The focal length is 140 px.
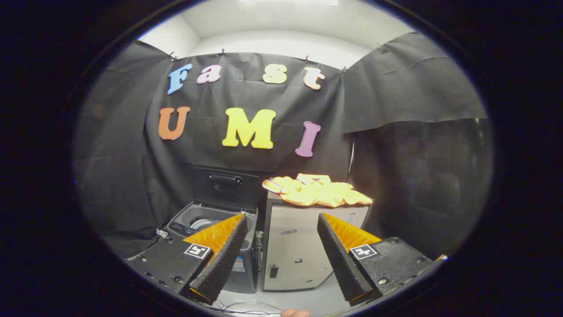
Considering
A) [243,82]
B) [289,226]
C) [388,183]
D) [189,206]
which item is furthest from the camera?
[243,82]

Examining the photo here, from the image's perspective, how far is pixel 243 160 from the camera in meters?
0.95

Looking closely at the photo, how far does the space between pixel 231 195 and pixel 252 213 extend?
0.15 metres

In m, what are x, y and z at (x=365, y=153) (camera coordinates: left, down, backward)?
(-0.565, -0.051, -0.885)

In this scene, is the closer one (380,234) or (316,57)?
(380,234)

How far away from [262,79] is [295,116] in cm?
43.1

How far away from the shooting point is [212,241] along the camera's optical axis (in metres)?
0.08

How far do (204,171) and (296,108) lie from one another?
774 mm

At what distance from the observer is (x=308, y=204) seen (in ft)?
1.26

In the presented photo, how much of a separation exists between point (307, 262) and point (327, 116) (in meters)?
1.06

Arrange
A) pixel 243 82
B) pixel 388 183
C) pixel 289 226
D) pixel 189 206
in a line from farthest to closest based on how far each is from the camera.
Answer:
pixel 243 82 > pixel 388 183 > pixel 189 206 > pixel 289 226

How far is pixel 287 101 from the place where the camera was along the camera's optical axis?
94.9cm

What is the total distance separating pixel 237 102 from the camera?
900mm

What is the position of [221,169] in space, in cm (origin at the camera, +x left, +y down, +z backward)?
(45.3, 7.4, -93.0)

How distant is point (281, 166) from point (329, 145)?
0.40 m

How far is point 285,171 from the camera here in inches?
39.63

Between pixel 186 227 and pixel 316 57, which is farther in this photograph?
pixel 316 57

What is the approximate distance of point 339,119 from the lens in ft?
3.34

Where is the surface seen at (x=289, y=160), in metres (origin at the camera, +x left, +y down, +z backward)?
(-0.029, 0.006, -1.002)

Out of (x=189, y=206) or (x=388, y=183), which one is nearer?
(x=189, y=206)

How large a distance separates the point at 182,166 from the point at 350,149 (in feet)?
4.38

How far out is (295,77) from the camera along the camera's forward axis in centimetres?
95.1

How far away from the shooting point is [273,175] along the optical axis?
998 millimetres
